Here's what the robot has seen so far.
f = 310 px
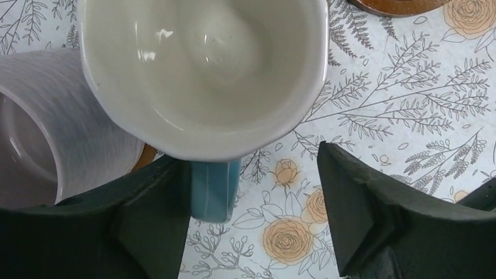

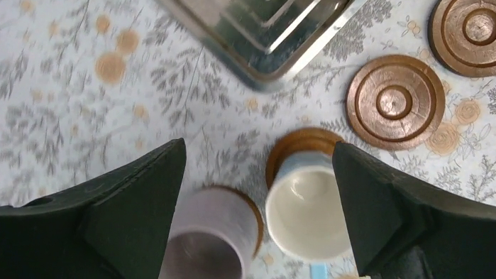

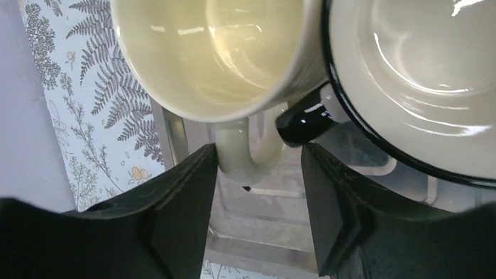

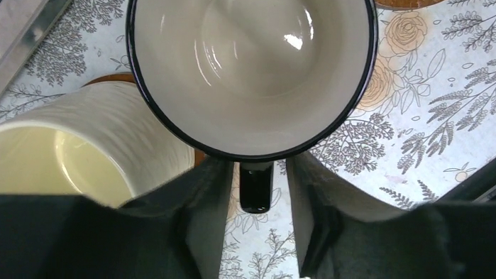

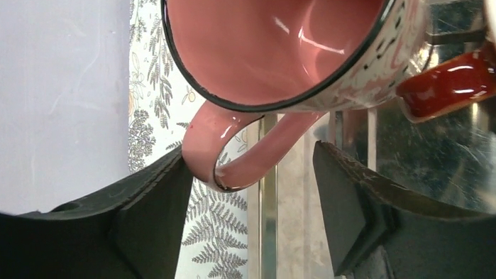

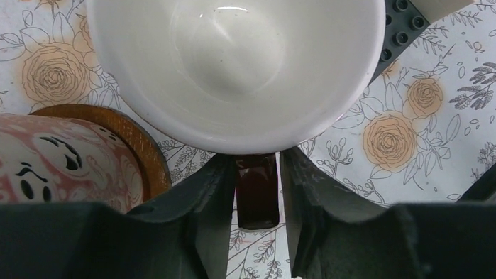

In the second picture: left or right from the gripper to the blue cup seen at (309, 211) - right
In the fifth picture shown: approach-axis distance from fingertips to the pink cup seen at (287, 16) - 6.9 centimetres
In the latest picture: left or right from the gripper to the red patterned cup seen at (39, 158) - left
